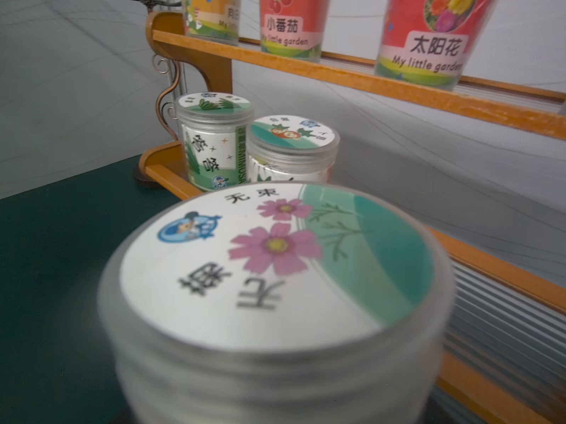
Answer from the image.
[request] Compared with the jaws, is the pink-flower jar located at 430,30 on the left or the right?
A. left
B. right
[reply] B.
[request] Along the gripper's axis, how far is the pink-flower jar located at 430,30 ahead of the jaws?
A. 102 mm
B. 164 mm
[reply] A.
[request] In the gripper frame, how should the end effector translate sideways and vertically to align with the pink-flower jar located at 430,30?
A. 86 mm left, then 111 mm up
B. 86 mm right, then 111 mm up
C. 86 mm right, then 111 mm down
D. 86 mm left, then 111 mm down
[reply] B.
